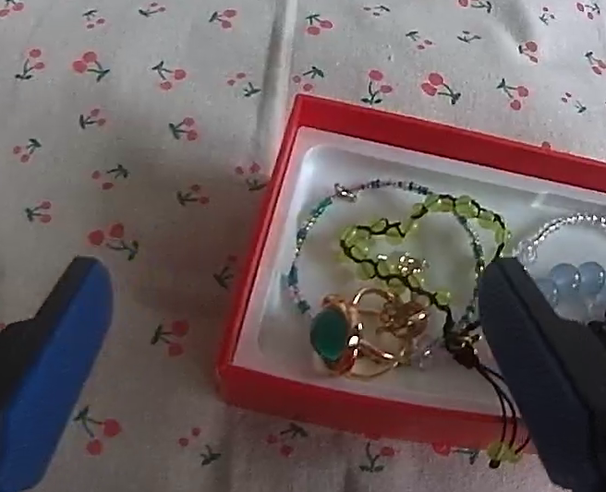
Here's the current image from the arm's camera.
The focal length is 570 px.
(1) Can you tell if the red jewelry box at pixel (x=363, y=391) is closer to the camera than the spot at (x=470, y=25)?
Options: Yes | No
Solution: Yes
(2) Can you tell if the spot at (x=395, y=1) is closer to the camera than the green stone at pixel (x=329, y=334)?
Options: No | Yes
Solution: No
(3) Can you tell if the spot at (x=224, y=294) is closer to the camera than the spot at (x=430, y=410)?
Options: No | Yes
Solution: No
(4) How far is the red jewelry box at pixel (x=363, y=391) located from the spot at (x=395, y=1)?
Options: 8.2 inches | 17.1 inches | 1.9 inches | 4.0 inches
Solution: 8.2 inches
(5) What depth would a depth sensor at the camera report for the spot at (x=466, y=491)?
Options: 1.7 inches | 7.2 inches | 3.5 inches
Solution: 7.2 inches
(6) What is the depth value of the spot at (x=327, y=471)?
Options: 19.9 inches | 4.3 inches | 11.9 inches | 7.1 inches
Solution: 7.1 inches
